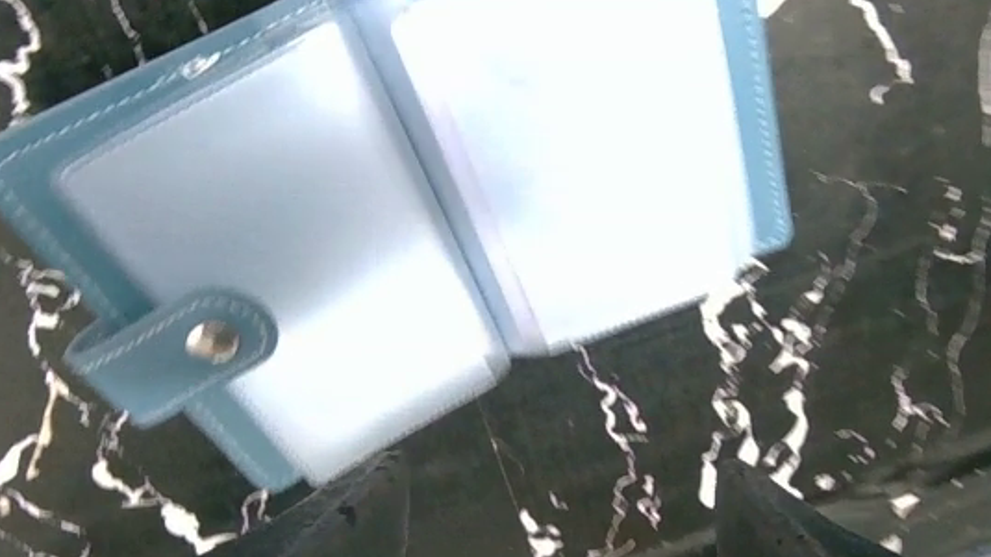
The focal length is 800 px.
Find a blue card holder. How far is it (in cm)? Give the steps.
Pixel: (443, 169)
Endpoints: (67, 353), (758, 16)
Span in pixels = √((758 − 67)² + (353 − 16)²) = 769 px
Real span ≈ 17.2 cm
Depth = focal length × real span / span in pixels = 800 × 17.2 / 769 = 17.9 cm
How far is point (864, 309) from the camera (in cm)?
25.2
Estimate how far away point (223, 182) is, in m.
0.158
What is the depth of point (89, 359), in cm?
16.0
